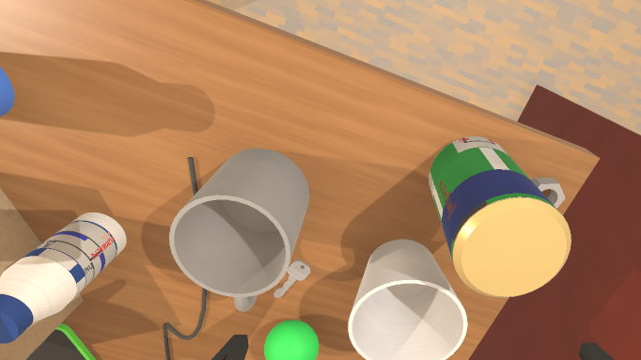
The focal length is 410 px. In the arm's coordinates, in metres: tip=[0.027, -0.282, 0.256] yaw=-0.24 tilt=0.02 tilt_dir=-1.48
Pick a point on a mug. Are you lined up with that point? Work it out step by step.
Mug: at (239, 231)
Going straight down, the gripper lands at: (389, 138)
Offset right in the picture ≈ -0.123 m
Offset up in the picture ≈ -0.077 m
Picture right, in the arm's axes = (cos(yaw), sin(yaw)) = (cos(-0.24), sin(-0.24)) = (0.971, -0.238)
Picture up, in the arm's axes = (-sin(yaw), cos(yaw)) = (0.238, 0.971)
Move = offset right * picture right + offset up * picture up = -0.123 * (0.971, -0.238) + (-0.077) * (0.238, 0.971) = (-0.138, -0.045) m
New position = tip + move = (0.027, -0.282) + (-0.138, -0.045) = (-0.111, -0.327) m
Distance to move = sqrt((-0.138)^2 + (-0.045)^2) = 0.145 m
Lined up (within 0.02 m)? 0.145 >= 0.02, so no
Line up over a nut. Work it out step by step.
Nut: at (555, 187)
Going straight down, the gripper lands at: (389, 138)
Offset right in the picture ≈ 0.133 m
Offset up in the picture ≈ -0.032 m
Picture right, in the arm's axes = (cos(yaw), sin(yaw)) = (cos(-0.24), sin(-0.24)) = (0.971, -0.238)
Picture up, in the arm's axes = (-sin(yaw), cos(yaw)) = (0.238, 0.971)
Move = offset right * picture right + offset up * picture up = 0.133 * (0.971, -0.238) + (-0.032) * (0.238, 0.971) = (0.122, -0.063) m
New position = tip + move = (0.027, -0.282) + (0.122, -0.063) = (0.149, -0.345) m
Distance to move = sqrt(0.122^2 + (-0.063)^2) = 0.137 m
Already lined up (within 0.02 m)? 0.137 >= 0.02, so no
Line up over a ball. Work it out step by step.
Ball: at (291, 348)
Going straight down, the gripper lands at: (389, 138)
Offset right in the picture ≈ -0.082 m
Offset up in the picture ≈ -0.180 m
Picture right, in the arm's axes = (cos(yaw), sin(yaw)) = (cos(-0.24), sin(-0.24)) = (0.971, -0.238)
Picture up, in the arm's axes = (-sin(yaw), cos(yaw)) = (0.238, 0.971)
Move = offset right * picture right + offset up * picture up = -0.082 * (0.971, -0.238) + (-0.180) * (0.238, 0.971) = (-0.122, -0.155) m
New position = tip + move = (0.027, -0.282) + (-0.122, -0.155) = (-0.095, -0.437) m
Distance to move = sqrt((-0.122)^2 + (-0.155)^2) = 0.197 m
Already lined up (within 0.02 m)? 0.197 >= 0.02, so no
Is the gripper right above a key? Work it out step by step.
Key: at (293, 276)
Going straight down, the gripper lands at: (389, 138)
Offset right in the picture ≈ -0.084 m
Offset up in the picture ≈ -0.132 m
Picture right, in the arm's axes = (cos(yaw), sin(yaw)) = (cos(-0.24), sin(-0.24)) = (0.971, -0.238)
Picture up, in the arm's axes = (-sin(yaw), cos(yaw)) = (0.238, 0.971)
Move = offset right * picture right + offset up * picture up = -0.084 * (0.971, -0.238) + (-0.132) * (0.238, 0.971) = (-0.113, -0.108) m
New position = tip + move = (0.027, -0.282) + (-0.113, -0.108) = (-0.086, -0.390) m
Distance to move = sqrt((-0.113)^2 + (-0.108)^2) = 0.156 m
Lined up (within 0.02 m)? 0.156 >= 0.02, so no
